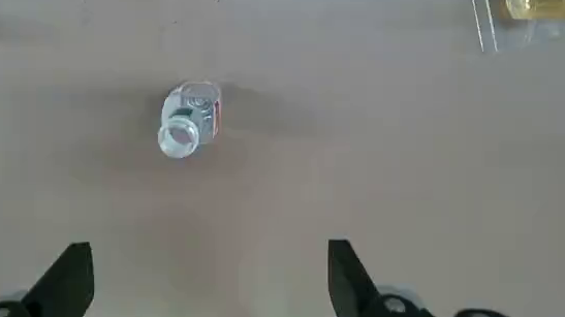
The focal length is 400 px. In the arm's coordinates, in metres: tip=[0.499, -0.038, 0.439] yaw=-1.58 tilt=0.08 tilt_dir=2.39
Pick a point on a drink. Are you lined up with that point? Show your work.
Drink: pixel (191, 106)
Going straight down, the gripper lands at: (247, 88)
Offset right in the image ≈ -0.059 m
Offset up in the image ≈ -0.003 m
Image right, in the arm's axes = (cos(yaw), sin(yaw)) = (cos(-1.58), sin(-1.58)) = (-0.009, -1.000)
Image up, in the arm's axes = (-sin(yaw), cos(yaw)) = (1.000, -0.009)
Move = offset right × image right + offset up × image up = -0.059 × (-0.009, -1.000) + (-0.003) × (1.000, -0.009) = (-0.002, 0.059) m
Goal = tip + move = (0.499, -0.038) + (-0.002, 0.059) = (0.497, 0.021) m
Distance to move = √((-0.002)² + 0.059²) = 0.059 m
Lined up (within 0.02 m)? 0.059 ≥ 0.02, so no
